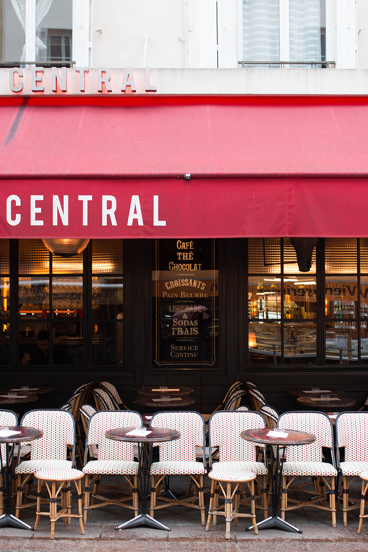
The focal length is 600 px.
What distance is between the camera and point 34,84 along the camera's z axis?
7.74m

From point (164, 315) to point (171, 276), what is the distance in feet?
1.95

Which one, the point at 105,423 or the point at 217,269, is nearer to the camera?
the point at 105,423

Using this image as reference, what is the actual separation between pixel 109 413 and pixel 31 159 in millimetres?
2865

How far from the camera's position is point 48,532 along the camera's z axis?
18.6 ft

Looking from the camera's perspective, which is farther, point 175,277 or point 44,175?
point 175,277

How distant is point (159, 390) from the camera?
26.5 feet

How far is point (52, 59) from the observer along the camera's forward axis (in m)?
8.23

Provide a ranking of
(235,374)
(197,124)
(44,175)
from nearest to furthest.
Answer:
(44,175)
(197,124)
(235,374)

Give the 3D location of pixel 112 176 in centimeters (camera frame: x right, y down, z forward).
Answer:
(-73, -102, 611)

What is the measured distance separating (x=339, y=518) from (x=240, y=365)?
2951 millimetres

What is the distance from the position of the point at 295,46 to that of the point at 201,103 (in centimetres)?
177

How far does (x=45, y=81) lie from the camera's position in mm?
7809

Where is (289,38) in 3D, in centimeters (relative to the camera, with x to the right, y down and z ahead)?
(148, -334, 838)

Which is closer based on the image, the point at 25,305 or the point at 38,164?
the point at 38,164

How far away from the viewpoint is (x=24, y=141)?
22.5 ft

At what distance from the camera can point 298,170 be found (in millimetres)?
6199

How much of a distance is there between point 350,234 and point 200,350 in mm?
3386

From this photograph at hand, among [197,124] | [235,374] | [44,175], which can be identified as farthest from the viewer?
[235,374]

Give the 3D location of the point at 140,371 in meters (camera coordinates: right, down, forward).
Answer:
(-0.63, 1.40, 8.70)

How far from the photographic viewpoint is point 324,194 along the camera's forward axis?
20.1 ft

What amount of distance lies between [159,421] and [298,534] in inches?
69.5

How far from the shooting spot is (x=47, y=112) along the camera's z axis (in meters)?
7.57
